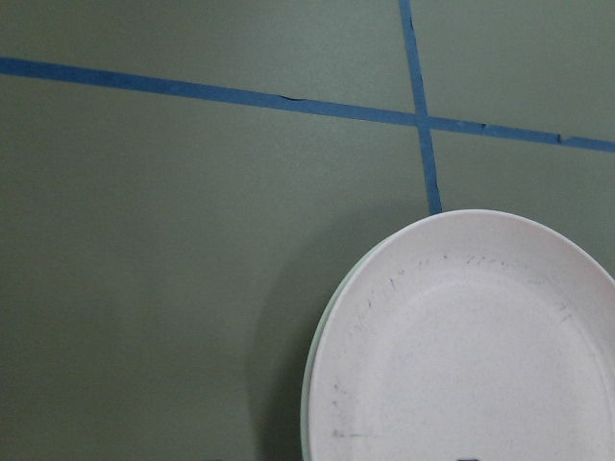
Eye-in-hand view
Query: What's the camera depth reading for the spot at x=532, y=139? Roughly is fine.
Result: about 14 inches
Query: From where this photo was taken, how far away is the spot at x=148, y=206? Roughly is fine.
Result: about 10 inches
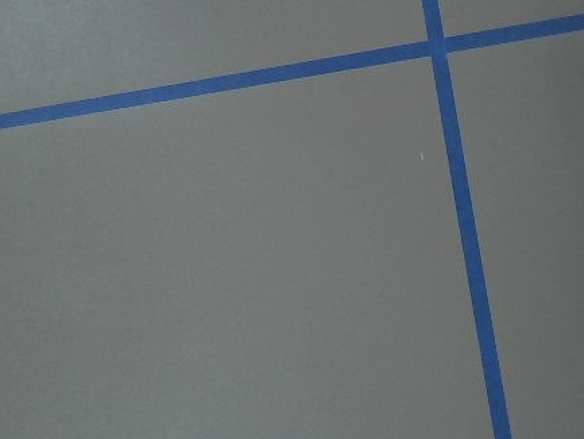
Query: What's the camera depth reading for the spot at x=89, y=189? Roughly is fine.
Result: about 16 inches
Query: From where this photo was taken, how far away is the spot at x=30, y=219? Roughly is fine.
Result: about 17 inches
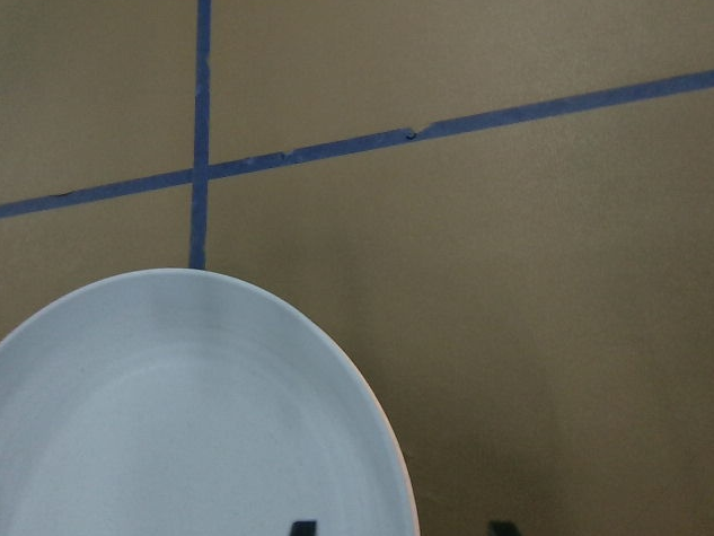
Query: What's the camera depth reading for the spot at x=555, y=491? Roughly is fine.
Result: about 9 inches
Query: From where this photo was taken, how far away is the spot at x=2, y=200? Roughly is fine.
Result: about 14 inches
